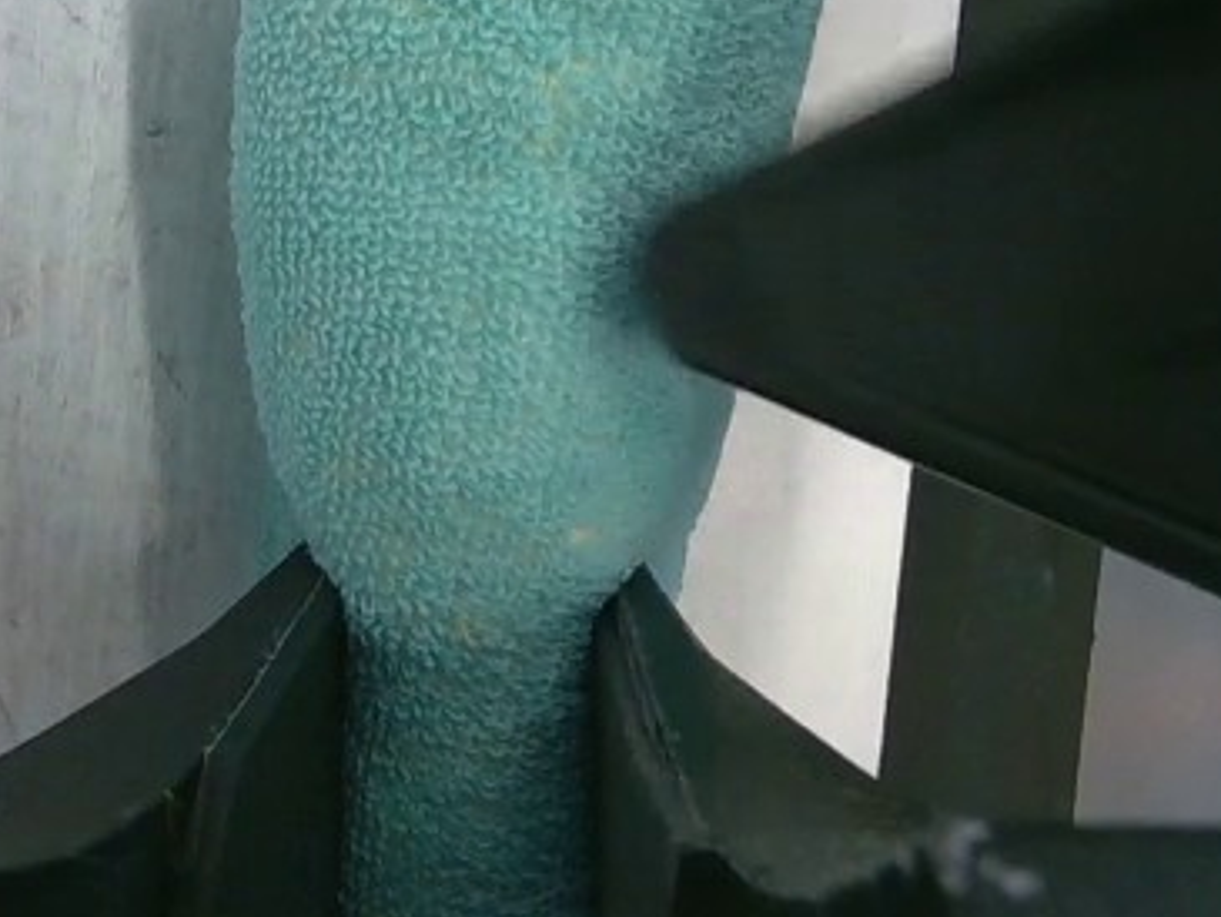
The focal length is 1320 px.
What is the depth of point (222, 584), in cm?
15.1
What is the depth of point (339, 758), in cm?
12.0
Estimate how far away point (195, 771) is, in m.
0.08
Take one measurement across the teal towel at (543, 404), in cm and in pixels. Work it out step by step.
Physical size ≈ 4.5 cm
Edge pixels: (249, 340), (716, 442)
Size in pixels = √((716 − 249)² + (442 − 340)²) = 478 px
